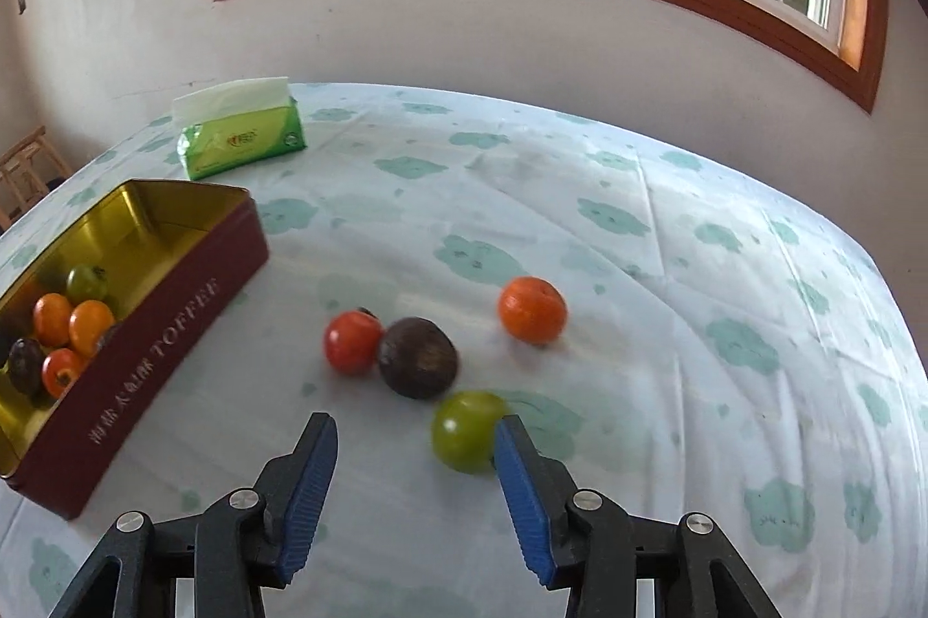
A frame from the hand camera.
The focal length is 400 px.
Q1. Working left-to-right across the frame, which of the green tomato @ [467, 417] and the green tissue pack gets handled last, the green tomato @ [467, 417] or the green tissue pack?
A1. the green tomato

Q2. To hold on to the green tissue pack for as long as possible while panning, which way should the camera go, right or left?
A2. left

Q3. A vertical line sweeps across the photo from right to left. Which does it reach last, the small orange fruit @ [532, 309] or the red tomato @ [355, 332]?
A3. the red tomato

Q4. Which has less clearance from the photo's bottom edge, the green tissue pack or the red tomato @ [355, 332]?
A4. the red tomato

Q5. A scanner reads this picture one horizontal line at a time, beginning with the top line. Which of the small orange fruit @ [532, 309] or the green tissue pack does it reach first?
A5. the green tissue pack

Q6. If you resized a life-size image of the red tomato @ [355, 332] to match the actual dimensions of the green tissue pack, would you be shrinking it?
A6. no

